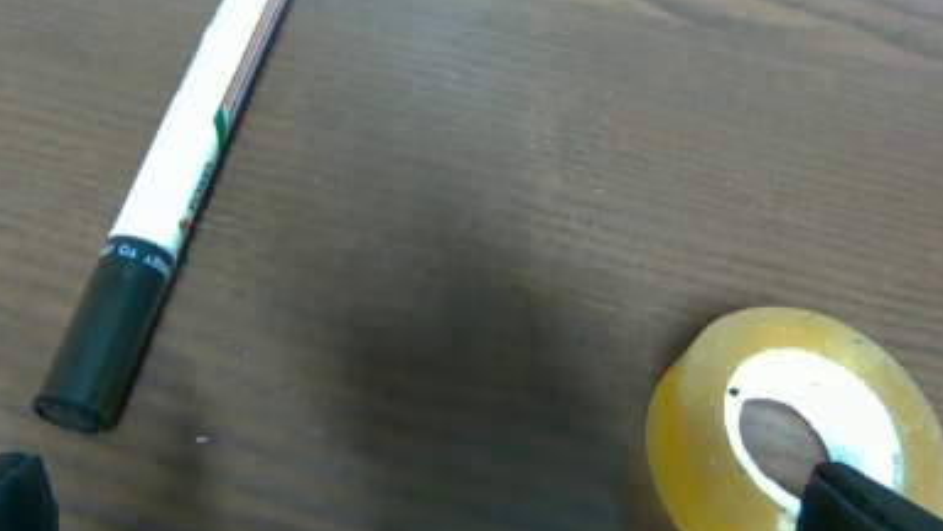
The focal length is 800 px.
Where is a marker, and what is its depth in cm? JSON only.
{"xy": [82, 399], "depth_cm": 15.4}
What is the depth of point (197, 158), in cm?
18.8
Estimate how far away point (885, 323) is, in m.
0.192
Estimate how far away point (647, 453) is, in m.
0.169
